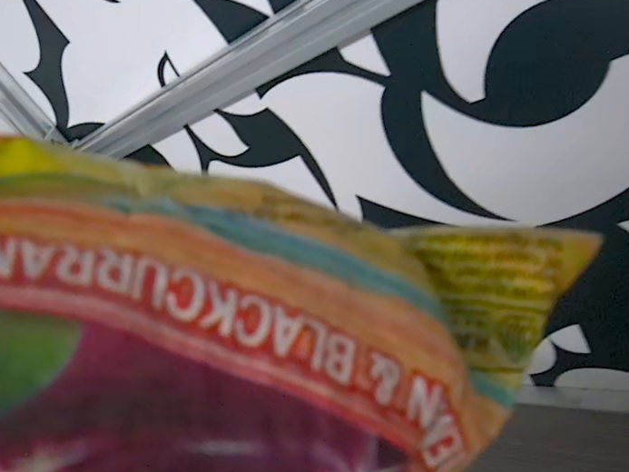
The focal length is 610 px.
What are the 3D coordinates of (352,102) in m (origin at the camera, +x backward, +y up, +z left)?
(-0.537, 0.097, -0.023)

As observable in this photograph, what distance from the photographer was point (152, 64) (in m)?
0.601

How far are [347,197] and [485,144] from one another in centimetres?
14.1

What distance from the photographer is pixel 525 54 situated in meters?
0.456

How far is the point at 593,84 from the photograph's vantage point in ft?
1.487

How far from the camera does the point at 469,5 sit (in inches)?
17.62

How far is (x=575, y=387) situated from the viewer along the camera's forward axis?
2.109ft

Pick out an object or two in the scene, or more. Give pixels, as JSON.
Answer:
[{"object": "raised packet", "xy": [100, 383]}]

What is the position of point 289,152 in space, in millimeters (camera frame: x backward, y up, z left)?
(-606, 70, 32)

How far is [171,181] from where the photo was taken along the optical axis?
0.244 ft

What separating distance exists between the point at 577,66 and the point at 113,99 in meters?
0.435

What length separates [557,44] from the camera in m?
0.445

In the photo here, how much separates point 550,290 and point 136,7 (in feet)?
1.796

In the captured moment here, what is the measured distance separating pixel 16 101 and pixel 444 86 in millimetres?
500

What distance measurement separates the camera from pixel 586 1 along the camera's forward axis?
0.421 meters
